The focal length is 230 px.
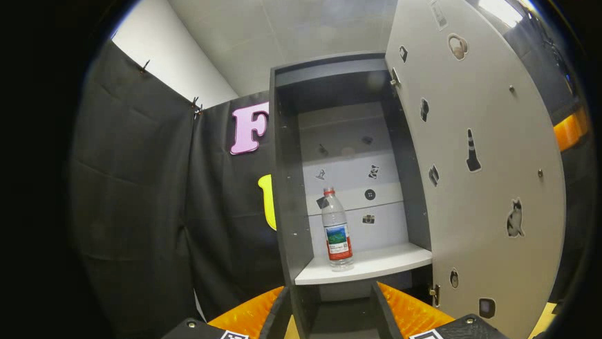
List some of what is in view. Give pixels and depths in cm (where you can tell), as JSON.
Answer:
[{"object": "clear bottle", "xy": [337, 229]}, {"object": "grey cabinet", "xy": [283, 190], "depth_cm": 57.9}]

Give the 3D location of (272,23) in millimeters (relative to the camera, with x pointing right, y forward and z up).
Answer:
(-430, 2132, 2056)

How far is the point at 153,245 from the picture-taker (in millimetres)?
942

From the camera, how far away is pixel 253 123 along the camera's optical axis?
1348mm

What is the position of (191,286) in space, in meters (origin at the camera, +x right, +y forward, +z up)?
(-0.703, 1.032, -0.783)

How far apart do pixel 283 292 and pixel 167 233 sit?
4.159 ft

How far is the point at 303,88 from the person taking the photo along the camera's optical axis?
2.191 ft

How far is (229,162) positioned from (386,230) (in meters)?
0.97

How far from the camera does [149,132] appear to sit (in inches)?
47.02

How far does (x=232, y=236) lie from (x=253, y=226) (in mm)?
147

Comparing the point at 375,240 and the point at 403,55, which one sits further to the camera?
the point at 375,240

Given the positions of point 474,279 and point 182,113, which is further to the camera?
point 182,113

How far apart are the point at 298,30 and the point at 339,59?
2.35 metres

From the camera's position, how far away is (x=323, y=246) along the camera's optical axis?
76.2 centimetres

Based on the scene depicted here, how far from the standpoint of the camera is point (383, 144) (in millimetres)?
808

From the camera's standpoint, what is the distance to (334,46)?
2522 mm

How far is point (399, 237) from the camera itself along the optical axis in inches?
28.01

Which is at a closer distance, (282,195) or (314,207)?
(282,195)
